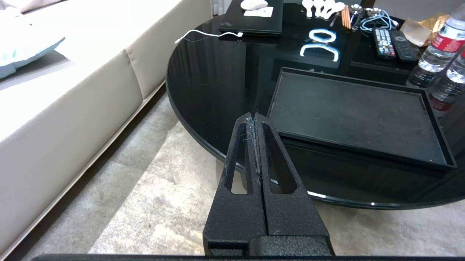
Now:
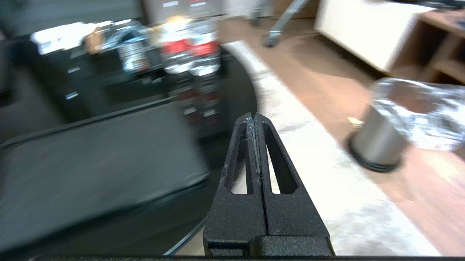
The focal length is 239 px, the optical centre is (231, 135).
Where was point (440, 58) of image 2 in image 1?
out of view
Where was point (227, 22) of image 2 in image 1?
hidden
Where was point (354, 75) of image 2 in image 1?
hidden
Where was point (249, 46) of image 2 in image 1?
hidden
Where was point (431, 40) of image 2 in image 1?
out of view
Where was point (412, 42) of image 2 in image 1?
out of view
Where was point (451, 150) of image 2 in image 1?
out of view
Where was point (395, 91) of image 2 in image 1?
out of view
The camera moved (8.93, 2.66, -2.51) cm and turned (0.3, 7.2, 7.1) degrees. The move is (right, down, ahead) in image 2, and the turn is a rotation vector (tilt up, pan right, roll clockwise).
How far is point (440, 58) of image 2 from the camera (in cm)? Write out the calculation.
Same point in image 1: out of view, so can't triangulate
Estimated depth ≈ 97.1 cm
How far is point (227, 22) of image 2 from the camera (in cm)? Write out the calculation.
Same point in image 1: hidden, so can't triangulate
Estimated depth ≈ 200.4 cm
